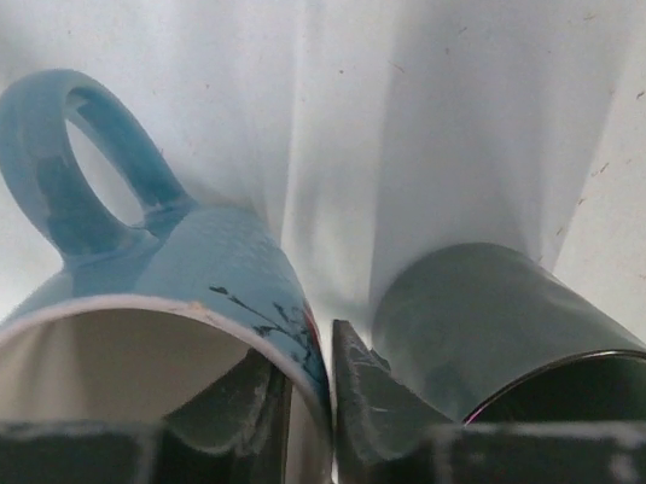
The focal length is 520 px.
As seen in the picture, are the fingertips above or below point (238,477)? above
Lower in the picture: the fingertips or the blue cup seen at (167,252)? the fingertips
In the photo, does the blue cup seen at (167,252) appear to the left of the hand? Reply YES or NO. YES
